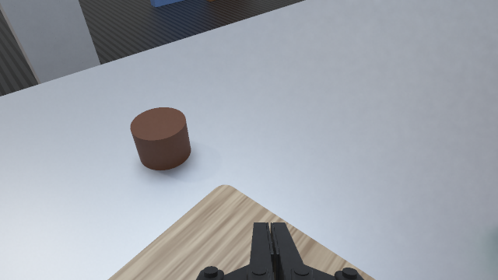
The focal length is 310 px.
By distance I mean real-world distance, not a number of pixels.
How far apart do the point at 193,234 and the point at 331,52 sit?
0.891ft

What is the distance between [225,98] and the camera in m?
0.285

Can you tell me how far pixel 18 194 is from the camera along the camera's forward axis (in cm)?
20.0

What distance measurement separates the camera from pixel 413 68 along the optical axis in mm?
327

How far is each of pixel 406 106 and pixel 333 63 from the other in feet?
0.318

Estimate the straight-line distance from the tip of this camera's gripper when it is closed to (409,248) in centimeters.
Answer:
8.3

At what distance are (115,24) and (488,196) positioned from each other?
2.342 meters

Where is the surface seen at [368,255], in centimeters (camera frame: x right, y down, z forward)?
(6.5, 6.3, 16.6)

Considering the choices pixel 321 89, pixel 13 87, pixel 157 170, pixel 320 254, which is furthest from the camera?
pixel 13 87

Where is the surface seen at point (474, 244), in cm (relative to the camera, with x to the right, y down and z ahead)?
(12.5, 5.8, 17.1)

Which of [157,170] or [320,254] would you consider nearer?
[320,254]

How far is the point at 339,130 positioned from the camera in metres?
0.248

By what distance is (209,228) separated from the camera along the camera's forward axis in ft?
0.584

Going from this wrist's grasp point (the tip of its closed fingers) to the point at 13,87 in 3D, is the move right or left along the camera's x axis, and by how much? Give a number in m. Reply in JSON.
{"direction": "left", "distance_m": 1.147}

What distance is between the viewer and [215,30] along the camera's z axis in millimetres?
411

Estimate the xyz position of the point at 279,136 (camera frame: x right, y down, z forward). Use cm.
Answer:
(2.4, -0.3, 24.3)

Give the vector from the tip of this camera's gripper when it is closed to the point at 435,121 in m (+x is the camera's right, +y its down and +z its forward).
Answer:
(0.146, -0.062, 0.110)

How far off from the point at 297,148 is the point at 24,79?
178.0cm

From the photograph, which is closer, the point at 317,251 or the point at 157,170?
the point at 317,251

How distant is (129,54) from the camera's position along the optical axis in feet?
5.753

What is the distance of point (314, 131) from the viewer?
248 millimetres

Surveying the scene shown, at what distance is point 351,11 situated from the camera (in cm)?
46.7

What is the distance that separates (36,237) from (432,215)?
23.3 centimetres

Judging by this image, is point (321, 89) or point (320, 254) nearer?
point (320, 254)

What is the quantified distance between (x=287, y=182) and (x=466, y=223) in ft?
0.351

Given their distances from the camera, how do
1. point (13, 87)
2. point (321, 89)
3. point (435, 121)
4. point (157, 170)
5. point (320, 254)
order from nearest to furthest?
point (320, 254) → point (157, 170) → point (435, 121) → point (321, 89) → point (13, 87)
